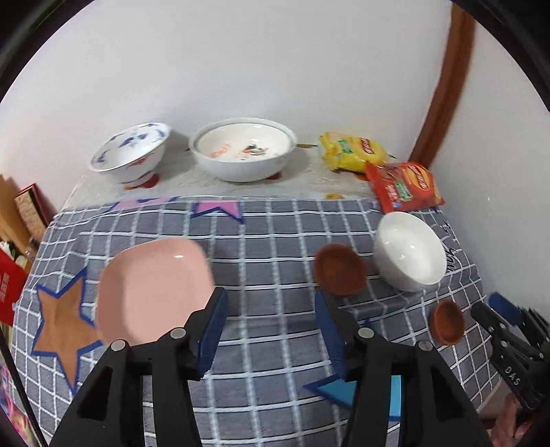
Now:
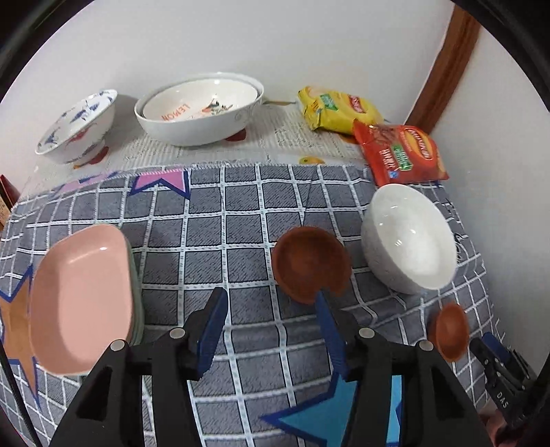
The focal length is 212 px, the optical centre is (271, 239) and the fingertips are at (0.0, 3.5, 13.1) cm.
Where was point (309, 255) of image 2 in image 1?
[336, 266]
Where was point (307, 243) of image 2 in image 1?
[334, 257]
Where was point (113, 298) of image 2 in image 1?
[184, 295]
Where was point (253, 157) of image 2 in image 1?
[290, 194]
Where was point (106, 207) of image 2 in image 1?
[170, 225]
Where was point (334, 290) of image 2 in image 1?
[355, 290]
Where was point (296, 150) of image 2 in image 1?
[321, 187]
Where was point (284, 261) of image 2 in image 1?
[320, 268]
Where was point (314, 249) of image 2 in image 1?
[339, 262]
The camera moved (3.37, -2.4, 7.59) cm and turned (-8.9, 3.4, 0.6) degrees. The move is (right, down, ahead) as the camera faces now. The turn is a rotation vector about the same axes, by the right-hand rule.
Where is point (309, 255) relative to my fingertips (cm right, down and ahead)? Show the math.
In image 1: (336, 266)
Lens distortion: small
Corrected for the turn = (336, 266) rotated by (8.9, -3.4, -0.6) degrees = (322, 232)
Disparity in y = 232 - 255 = -23 px
Pixels from centre = 232 - 239 = -7 px
Depth = (focal length * move down - pixels from centre * move ahead) / disparity = (212 * (-2.4) - (-7) * 7.59) / (-23) = (-508.8 - (-53.13)) / (-23) = -455.67 / (-23) = 19.8 cm
Right of the camera = (x - centre x) * depth / focal length = (309 - 271) * 19.8 / 212 = 3.5 cm
Down from the camera = (y - centre y) * depth / focal length = (255 - 239) * 19.8 / 212 = 1.5 cm
From the fingertips = (right, down, depth) - fingertips = (3.5, 1.5, 19.8) - (0.0, 3.5, 13.1) = (3.5, -2.0, 6.7) cm
Between the fingers? no
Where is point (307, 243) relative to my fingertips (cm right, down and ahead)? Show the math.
In image 1: (334, 257)
Lens distortion: small
Corrected for the turn = (334, 257) rotated by (8.9, -3.4, -0.6) degrees = (320, 223)
Disparity in y = 223 - 243 = -20 px
Pixels from centre = 223 - 239 = -16 px
Depth = (focal length * move down - pixels from centre * move ahead) / disparity = (212 * (-2.4) - (-16) * 7.59) / (-20) = (-508.8 - (-121.44)) / (-20) = -387.36 / (-20) = 19.4 cm
Right of the camera = (x - centre x) * depth / focal length = (307 - 271) * 19.4 / 212 = 3.3 cm
Down from the camera = (y - centre y) * depth / focal length = (243 - 239) * 19.4 / 212 = 0.4 cm
From the fingertips = (right, down, depth) - fingertips = (3.3, 0.4, 19.4) - (0.0, 3.5, 13.1) = (3.3, -3.1, 6.3) cm
Between the fingers? no
